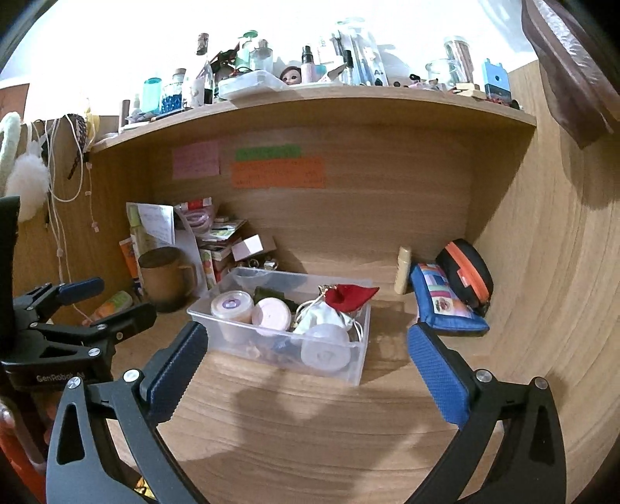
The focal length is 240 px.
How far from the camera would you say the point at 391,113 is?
28.5 cm

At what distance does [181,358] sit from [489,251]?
453 millimetres

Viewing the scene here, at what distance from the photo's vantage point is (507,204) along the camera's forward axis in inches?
10.61

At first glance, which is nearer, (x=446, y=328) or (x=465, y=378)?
(x=465, y=378)

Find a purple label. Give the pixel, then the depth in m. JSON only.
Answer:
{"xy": [231, 304], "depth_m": 0.349}

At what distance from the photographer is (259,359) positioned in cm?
31.8

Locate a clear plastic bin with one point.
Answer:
[360,365]

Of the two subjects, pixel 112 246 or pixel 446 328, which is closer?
pixel 446 328

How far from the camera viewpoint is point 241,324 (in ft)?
0.957

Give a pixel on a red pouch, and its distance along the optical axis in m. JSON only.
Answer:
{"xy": [349, 295], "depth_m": 0.337}

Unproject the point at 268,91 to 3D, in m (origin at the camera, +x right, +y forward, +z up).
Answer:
(-0.043, 0.222, 0.189)

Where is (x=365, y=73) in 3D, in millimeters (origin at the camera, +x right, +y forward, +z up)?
(111, 340, 347)

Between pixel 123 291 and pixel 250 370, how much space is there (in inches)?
14.63

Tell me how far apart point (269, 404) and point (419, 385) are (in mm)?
198

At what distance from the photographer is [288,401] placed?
262 millimetres

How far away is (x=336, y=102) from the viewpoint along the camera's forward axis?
24.3 centimetres

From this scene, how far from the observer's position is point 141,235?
427 mm

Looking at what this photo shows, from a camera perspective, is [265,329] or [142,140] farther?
[142,140]

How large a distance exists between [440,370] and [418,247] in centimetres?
44.9

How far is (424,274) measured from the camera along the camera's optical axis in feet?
1.358
